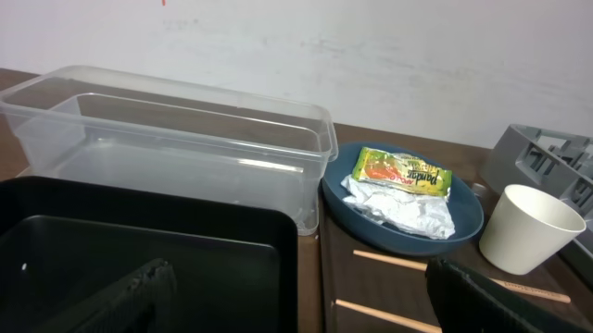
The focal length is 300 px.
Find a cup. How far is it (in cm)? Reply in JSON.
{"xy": [534, 225], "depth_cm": 30.2}
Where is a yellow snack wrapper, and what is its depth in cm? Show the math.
Location: (398, 170)
Opposite edges: (358, 161), (451, 183)
Size in the image = sqrt((451 - 358)^2 + (183 - 161)^2) = 96 px
Physical size: about 13.2 cm
Depth = focal length * physical size / size in the image = 300 * 13.2 / 96 = 41.2 cm
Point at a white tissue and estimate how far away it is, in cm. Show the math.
Location: (414, 212)
Opposite edges: (348, 196), (451, 221)
Size in the image = sqrt((451 - 348)^2 + (221 - 196)^2) = 106 px
Physical size: about 12.6 cm
Depth = focal length * physical size / size in the image = 300 * 12.6 / 106 = 35.7 cm
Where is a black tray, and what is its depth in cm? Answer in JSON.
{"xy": [85, 231], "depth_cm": 28.9}
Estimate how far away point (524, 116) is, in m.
0.634
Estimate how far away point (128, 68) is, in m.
0.577
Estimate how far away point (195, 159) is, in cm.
29.7
